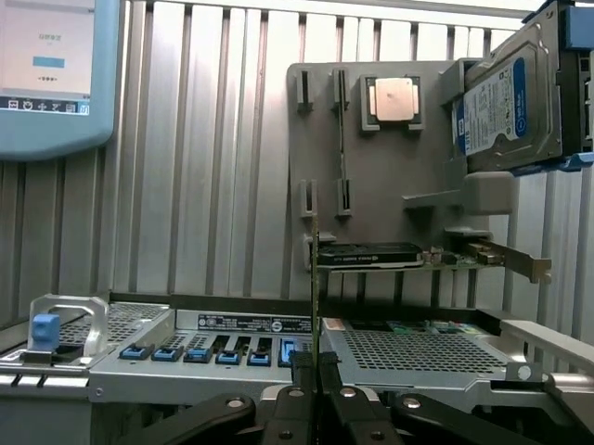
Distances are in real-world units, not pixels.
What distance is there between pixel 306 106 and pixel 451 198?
170 mm

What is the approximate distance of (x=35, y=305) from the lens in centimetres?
24.0

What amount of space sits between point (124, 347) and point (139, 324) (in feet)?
0.189

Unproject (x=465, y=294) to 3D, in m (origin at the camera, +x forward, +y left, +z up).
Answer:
(0.389, -0.181, -0.072)

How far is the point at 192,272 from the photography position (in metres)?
0.378

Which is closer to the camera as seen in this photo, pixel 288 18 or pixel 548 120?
pixel 548 120

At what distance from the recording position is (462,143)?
13.89 inches

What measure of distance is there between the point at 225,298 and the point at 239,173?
0.419 ft

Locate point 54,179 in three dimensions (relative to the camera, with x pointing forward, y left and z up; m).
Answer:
(0.372, 0.249, 0.049)

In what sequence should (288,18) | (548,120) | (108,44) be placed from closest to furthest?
(548,120), (108,44), (288,18)

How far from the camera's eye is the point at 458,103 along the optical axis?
358mm

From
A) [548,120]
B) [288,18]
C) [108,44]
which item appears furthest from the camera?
[288,18]

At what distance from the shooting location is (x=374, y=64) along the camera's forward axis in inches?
14.85

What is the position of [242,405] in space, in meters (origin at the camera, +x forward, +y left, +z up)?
(0.088, 0.013, -0.044)

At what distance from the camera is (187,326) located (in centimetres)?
36.1

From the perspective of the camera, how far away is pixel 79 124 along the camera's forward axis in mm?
341

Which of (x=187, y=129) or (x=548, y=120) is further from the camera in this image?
(x=187, y=129)

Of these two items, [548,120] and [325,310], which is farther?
[325,310]

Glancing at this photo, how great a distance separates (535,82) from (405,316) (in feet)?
0.769

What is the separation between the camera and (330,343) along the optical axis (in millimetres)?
292

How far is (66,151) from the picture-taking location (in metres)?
0.344

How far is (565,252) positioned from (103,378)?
1.481ft

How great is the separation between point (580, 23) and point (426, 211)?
19.4 cm
